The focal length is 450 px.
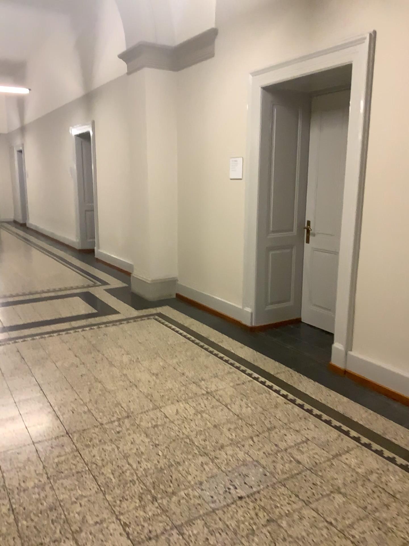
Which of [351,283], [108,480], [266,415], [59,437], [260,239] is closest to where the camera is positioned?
[108,480]

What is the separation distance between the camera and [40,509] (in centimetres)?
210

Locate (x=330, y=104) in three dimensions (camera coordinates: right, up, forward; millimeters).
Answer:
(1196, 1534, 4289)

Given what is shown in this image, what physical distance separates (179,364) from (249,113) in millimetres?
2410

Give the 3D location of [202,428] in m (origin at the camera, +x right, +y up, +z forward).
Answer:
(-0.01, -0.99, 2.78)

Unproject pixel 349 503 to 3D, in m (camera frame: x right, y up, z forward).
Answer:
(0.69, -1.12, 2.15)

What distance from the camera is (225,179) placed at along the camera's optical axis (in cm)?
477

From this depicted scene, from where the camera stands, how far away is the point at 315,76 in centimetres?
377

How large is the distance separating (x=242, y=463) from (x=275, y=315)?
2397mm

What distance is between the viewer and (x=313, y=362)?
3762mm

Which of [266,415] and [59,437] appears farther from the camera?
[266,415]

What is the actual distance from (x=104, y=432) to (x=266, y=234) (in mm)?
2542

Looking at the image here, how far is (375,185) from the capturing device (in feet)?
10.6

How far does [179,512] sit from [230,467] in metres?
0.41

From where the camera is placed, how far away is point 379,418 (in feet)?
9.55

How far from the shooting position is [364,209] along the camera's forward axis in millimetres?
3303

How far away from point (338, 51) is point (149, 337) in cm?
293

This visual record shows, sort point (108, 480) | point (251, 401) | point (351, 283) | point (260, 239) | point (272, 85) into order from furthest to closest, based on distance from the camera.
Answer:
point (260, 239), point (272, 85), point (351, 283), point (251, 401), point (108, 480)

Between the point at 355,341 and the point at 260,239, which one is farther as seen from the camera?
the point at 260,239

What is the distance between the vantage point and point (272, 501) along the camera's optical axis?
217 cm

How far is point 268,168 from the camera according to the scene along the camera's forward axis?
14.5 ft

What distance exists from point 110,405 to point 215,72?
11.9 feet

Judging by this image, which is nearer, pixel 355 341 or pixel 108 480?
pixel 108 480
